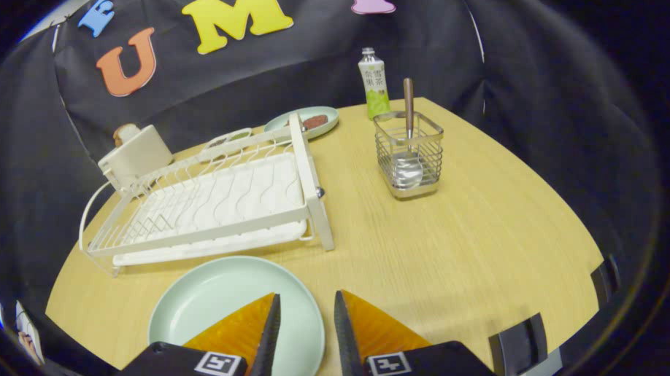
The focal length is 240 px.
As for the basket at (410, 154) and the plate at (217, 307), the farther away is the basket.
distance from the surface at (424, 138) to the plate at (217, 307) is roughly 0.322 metres
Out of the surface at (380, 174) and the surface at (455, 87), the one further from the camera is the surface at (455, 87).
